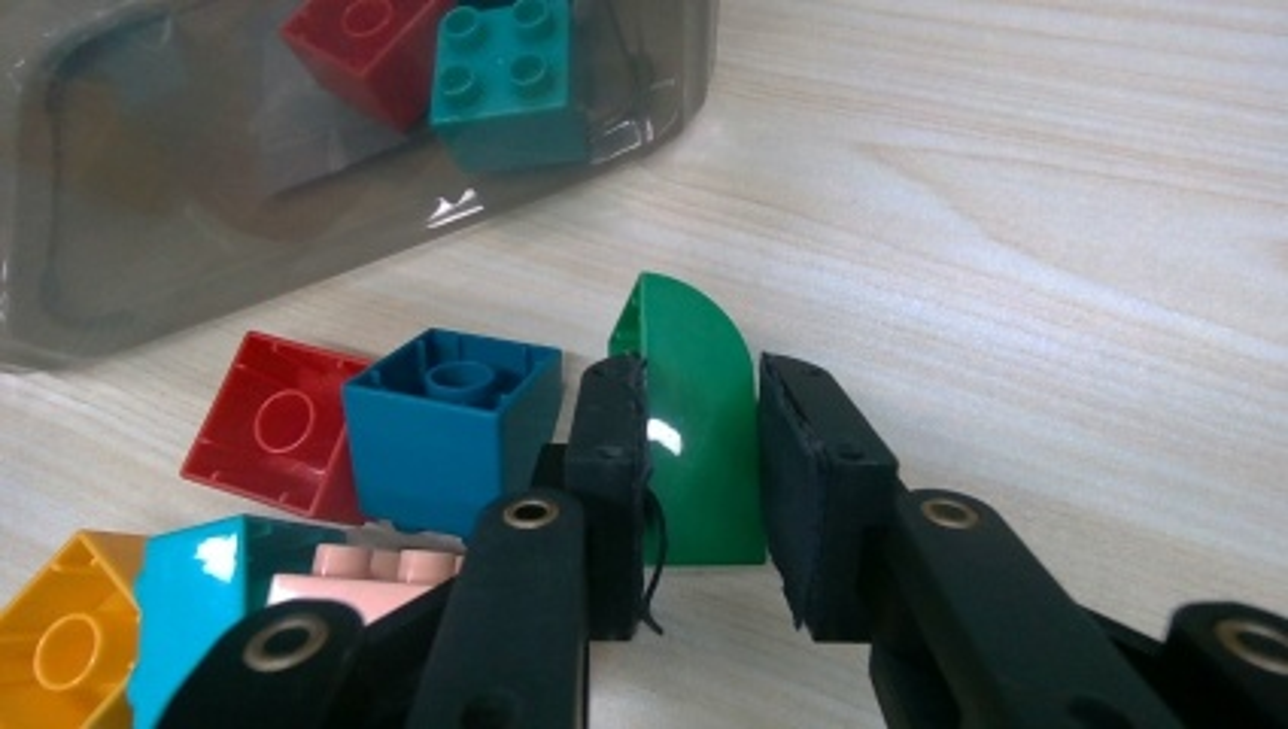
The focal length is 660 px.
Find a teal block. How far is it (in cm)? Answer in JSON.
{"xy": [508, 116], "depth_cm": 14.6}
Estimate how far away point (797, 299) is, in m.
0.147
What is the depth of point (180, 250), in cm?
17.3
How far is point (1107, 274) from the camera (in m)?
0.139
